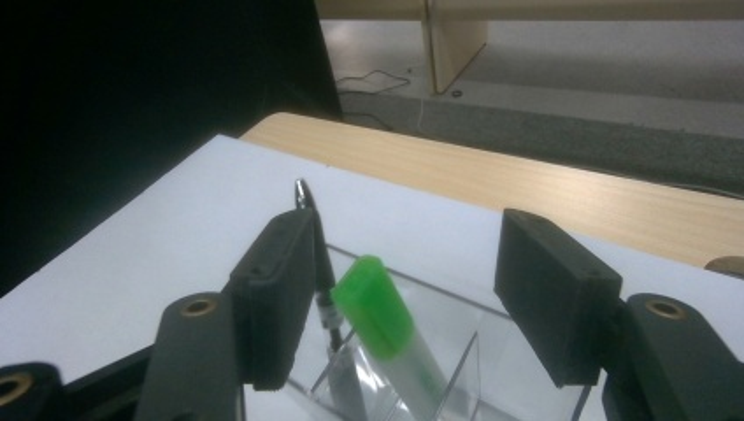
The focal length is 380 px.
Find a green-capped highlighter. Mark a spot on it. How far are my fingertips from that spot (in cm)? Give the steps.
Where the fingertips would meet: pixel (401, 232), depth: about 11.2 cm
Green-capped highlighter: pixel (371, 304), depth: about 14.5 cm
Forward = object depth - fingertip depth = 14.5 - 11.2 = 3.3 cm
Right of the fingertips: about -0.9 cm
Down from the fingertips: about 2.9 cm
Straight-line distance = sqrt(forward^2 + right^2 + down^2) = sqrt(3.3^2 + (-0.9)^2 + 2.9^2) = 4.5 cm
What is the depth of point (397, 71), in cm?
205.9
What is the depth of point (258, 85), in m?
1.316
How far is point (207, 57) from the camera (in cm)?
112.0
